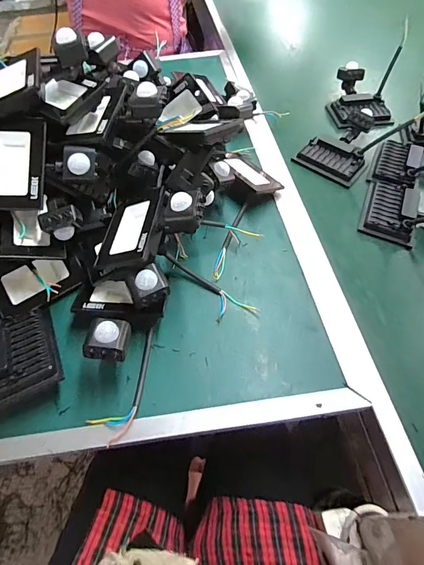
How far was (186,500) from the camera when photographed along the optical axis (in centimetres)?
54.0

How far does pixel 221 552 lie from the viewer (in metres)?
0.465

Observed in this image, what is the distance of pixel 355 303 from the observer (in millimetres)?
483

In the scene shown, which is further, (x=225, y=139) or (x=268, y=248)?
(x=268, y=248)

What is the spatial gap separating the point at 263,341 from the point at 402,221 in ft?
0.894

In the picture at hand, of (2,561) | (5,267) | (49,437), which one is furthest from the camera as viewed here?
(2,561)

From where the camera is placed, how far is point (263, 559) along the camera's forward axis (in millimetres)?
443

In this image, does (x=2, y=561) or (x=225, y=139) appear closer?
(x=225, y=139)

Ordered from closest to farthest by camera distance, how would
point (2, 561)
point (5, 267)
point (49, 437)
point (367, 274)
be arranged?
point (49, 437) → point (5, 267) → point (367, 274) → point (2, 561)

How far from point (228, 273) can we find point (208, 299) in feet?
0.159

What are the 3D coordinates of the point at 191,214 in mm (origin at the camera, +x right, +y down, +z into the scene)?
(-23, -74, 366)

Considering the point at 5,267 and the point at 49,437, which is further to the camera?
the point at 5,267

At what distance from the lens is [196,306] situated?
462 mm

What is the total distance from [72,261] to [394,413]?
408mm

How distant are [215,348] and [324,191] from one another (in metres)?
0.317

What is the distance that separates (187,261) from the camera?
1.629ft

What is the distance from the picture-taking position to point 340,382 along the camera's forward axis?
426mm

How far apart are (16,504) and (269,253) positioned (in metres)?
0.975

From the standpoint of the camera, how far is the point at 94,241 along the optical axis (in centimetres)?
46.2

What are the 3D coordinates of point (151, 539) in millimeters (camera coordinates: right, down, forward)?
(-72, 278, 464)

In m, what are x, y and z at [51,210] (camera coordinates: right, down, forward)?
(-0.186, -0.085, 0.388)

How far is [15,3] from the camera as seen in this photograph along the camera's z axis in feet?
3.053

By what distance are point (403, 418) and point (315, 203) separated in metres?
0.296
